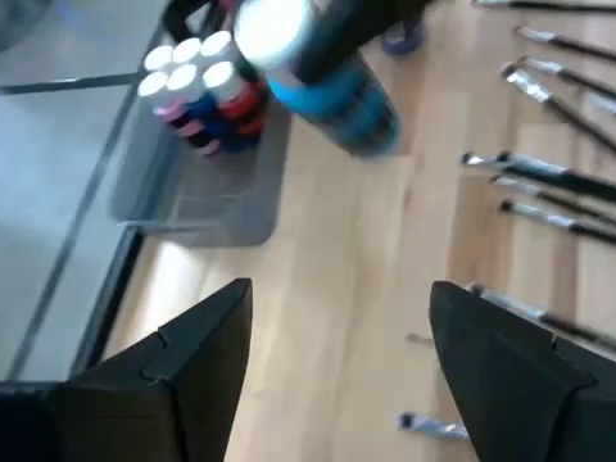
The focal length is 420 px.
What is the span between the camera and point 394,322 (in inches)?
12.90

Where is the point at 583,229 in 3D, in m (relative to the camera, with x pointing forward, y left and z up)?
(0.301, -0.200, 0.001)

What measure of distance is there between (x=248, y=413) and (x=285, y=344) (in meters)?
0.06

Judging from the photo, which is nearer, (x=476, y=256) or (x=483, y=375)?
(x=483, y=375)

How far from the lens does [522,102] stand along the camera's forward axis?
361mm

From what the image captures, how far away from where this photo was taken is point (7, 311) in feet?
5.75

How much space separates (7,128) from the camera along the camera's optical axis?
2351 mm

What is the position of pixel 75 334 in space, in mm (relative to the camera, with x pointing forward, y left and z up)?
(1558, 884, -392)

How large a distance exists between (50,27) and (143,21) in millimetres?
863

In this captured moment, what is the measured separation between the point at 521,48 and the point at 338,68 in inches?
13.06

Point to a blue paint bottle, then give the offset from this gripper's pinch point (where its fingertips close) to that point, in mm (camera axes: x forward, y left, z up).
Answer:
(338, 94), offset (37, -1, 68)

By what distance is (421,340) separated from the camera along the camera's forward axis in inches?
12.42

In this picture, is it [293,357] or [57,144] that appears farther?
[57,144]

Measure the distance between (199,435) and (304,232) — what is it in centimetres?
32.1

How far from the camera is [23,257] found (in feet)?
6.07

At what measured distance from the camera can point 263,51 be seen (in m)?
0.13

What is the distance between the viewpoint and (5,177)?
2156mm

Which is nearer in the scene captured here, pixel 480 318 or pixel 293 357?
pixel 480 318
